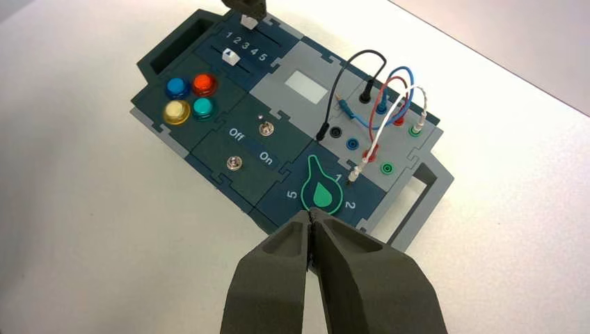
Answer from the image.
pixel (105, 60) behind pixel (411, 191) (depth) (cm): 10.5
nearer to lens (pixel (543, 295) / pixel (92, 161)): pixel (543, 295)
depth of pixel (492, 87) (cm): 44.0
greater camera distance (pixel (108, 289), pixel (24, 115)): pixel (24, 115)
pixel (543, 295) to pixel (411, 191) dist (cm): 18.9
